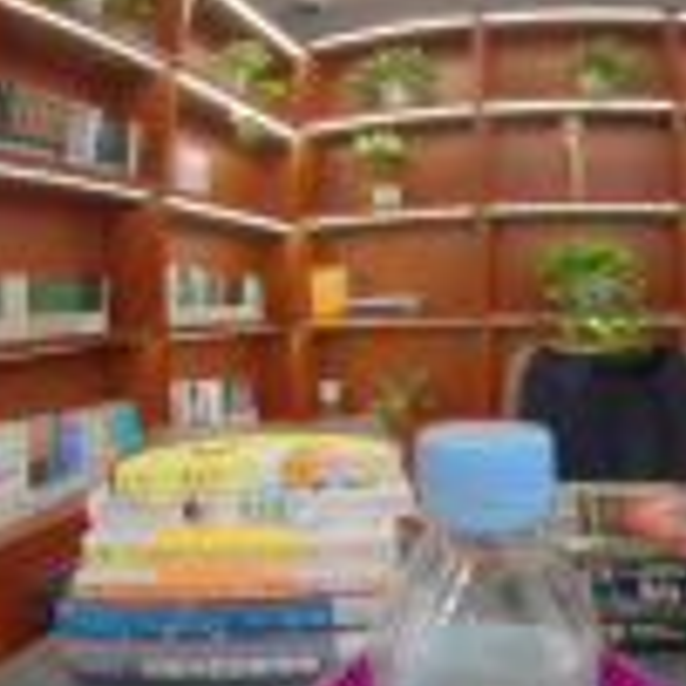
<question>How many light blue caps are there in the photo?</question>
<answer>One</answer>
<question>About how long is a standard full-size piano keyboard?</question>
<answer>About 1.2 metres</answer>
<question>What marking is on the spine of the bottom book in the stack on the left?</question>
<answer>It has pale lettering on a dark grey background.</answer>
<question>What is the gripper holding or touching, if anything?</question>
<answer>A clear plastic bottle</answer>
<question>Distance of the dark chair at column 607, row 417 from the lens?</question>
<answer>89.5 centimeters.</answer>
